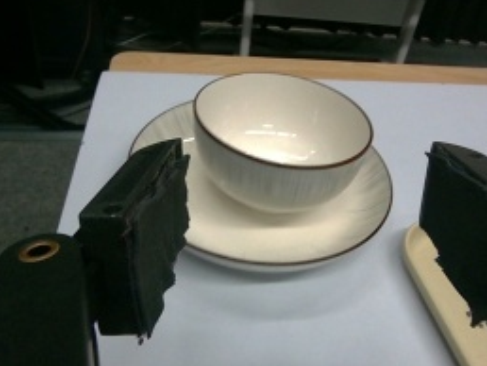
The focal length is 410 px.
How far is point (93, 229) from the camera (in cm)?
7.0
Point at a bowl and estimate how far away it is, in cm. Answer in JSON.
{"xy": [284, 131], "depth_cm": 31.7}
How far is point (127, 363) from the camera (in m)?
0.197
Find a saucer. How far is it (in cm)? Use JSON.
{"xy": [255, 240], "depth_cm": 25.6}
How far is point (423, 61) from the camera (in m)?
2.186
